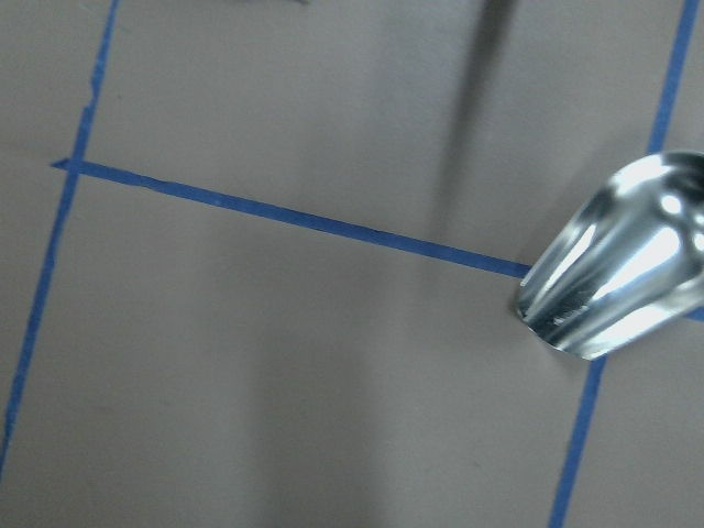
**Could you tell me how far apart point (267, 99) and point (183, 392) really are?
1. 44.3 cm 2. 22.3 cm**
2

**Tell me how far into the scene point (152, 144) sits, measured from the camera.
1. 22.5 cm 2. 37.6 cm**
2

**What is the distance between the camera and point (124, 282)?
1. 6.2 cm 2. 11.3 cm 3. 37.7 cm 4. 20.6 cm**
3

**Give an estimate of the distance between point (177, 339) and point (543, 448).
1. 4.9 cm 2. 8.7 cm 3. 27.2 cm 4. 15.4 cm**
3

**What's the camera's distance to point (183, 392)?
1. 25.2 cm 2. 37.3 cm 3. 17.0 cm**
2

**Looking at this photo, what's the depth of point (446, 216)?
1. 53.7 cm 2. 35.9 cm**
2

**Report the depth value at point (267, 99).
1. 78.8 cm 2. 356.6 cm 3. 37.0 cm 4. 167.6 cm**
3

